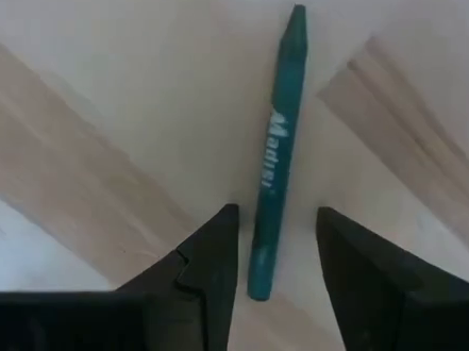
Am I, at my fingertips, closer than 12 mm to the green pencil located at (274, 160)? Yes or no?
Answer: No
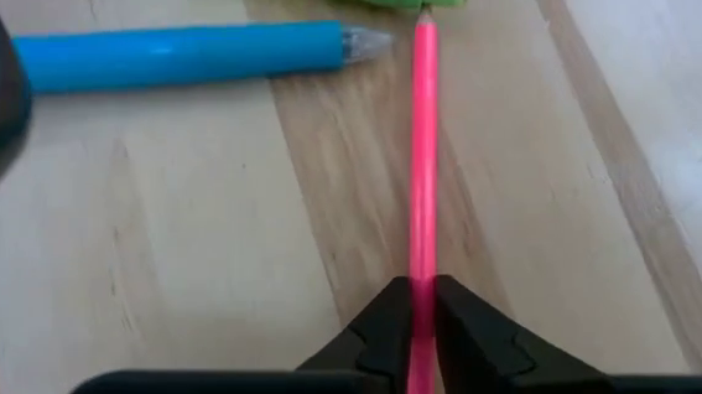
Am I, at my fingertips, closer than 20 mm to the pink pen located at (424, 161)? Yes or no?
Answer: No
